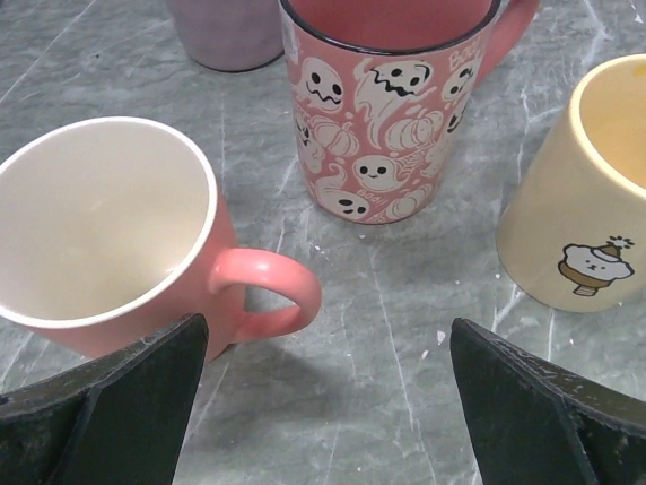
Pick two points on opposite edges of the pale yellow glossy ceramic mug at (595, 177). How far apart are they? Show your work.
Actual size ~ 11.5 cm
Endpoints: (595, 68), (595, 310)
Size in pixels = 310 - 68 = 242 px
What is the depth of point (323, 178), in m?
0.229
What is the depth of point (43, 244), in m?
0.169
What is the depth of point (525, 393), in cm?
9.4
